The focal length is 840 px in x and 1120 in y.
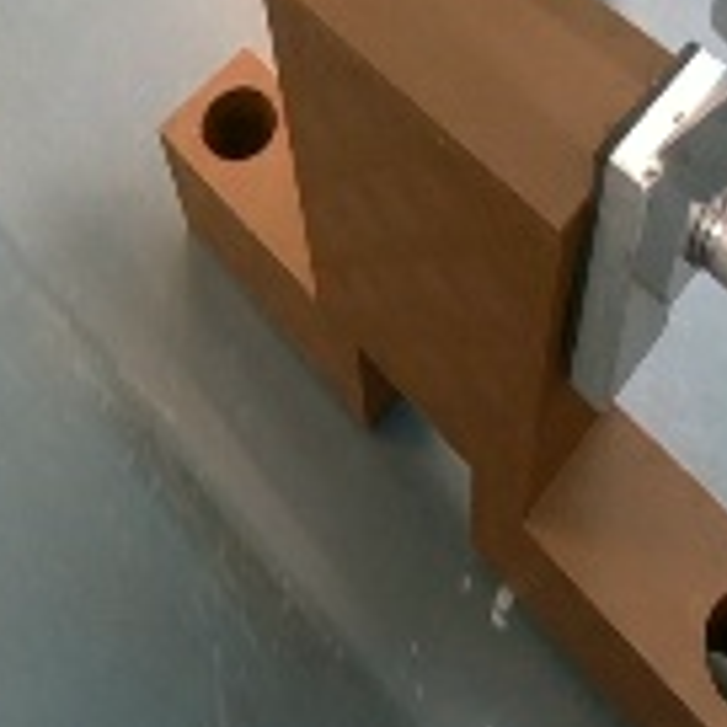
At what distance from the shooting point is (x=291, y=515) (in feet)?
0.681

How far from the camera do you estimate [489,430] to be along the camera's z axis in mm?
156

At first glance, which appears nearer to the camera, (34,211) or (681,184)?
(681,184)

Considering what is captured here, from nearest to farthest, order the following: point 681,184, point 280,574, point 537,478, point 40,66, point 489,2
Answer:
1. point 681,184
2. point 489,2
3. point 537,478
4. point 280,574
5. point 40,66

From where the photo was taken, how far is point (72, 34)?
10.80 inches

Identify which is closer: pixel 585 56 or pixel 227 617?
pixel 585 56

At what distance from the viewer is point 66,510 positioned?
0.575 feet

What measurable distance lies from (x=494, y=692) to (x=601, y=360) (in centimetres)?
8.4

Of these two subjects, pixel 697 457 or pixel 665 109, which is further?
pixel 697 457

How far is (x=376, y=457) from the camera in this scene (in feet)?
0.695

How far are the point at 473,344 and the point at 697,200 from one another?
0.156 feet

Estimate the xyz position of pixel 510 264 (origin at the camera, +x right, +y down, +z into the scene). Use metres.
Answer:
(0.021, -0.011, 0.120)

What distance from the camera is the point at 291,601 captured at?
0.186 m

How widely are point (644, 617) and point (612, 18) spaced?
85 mm

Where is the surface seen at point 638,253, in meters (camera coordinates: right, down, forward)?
(0.037, -0.011, 0.109)

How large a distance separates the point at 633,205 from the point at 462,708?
111 mm

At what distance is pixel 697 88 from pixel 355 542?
0.122 m

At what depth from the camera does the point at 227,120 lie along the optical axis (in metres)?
0.230

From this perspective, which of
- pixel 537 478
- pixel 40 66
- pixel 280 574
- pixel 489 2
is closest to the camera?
pixel 489 2

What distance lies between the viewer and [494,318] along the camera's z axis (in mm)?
132

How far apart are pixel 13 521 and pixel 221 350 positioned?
7.2 cm

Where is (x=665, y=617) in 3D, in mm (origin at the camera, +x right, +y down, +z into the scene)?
(58, 37, 157)

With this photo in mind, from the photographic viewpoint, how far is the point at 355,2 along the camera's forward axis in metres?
0.128
